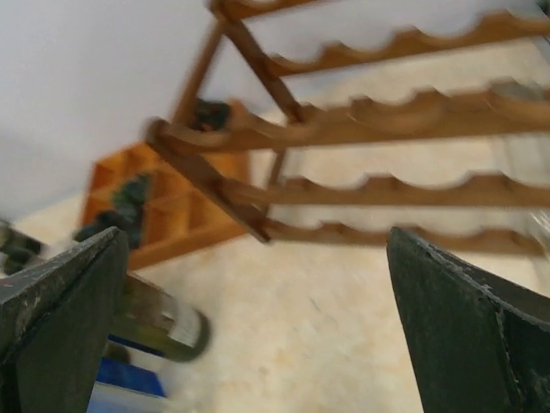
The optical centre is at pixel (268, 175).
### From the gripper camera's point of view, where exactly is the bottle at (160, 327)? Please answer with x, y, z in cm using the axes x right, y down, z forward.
[-12.9, 18.1, 51.5]

